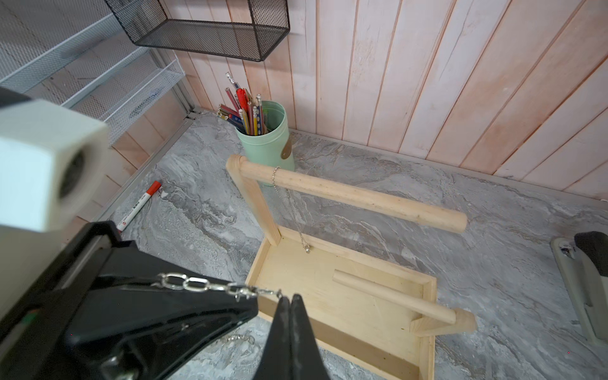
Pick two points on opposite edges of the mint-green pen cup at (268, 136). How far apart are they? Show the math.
Physical size ≈ 9.8 cm
Edges: (241, 141), (289, 133)
Size in the image = sqrt((289 - 241)^2 + (141 - 133)^2) = 49 px
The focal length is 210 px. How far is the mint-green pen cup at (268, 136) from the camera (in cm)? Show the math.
Depth = focal length * physical size / size in the image = 210 * 9.8 / 49 = 42.0 cm
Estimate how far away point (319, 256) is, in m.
0.427
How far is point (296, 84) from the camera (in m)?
0.535
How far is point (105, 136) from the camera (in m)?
0.070
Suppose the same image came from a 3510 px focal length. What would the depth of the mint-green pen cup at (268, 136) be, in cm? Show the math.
Depth = focal length * physical size / size in the image = 3510 * 9.8 / 49 = 702.0 cm
